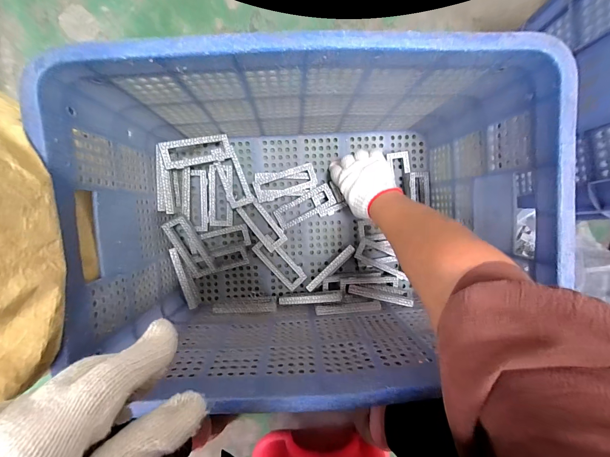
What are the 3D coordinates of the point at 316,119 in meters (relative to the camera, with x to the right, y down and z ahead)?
(0.019, -0.180, 0.473)

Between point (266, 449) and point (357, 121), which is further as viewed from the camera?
point (266, 449)

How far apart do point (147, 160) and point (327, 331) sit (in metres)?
0.387

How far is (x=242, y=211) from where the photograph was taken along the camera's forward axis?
20.63 inches

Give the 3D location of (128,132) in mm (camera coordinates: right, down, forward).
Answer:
(-249, -136, 402)

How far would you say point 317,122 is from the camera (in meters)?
0.483

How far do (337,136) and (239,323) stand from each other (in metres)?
0.377

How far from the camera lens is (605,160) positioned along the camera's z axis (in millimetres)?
356

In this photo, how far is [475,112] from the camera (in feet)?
1.305

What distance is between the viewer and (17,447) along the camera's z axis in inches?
4.97

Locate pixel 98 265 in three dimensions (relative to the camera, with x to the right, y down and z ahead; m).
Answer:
(-0.242, 0.044, 0.335)

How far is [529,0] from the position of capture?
537mm

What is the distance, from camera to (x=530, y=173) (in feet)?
1.046

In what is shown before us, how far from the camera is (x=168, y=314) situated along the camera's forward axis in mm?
486

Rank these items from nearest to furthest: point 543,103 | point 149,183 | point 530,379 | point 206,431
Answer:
point 530,379
point 543,103
point 149,183
point 206,431

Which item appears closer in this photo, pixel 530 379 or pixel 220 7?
pixel 530 379

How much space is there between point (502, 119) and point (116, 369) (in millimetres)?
456

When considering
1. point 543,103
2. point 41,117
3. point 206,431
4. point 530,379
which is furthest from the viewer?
point 206,431

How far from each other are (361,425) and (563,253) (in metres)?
0.463

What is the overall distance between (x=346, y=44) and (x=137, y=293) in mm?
405

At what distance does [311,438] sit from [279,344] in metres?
0.302

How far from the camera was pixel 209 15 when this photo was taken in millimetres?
514

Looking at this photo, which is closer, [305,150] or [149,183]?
[149,183]
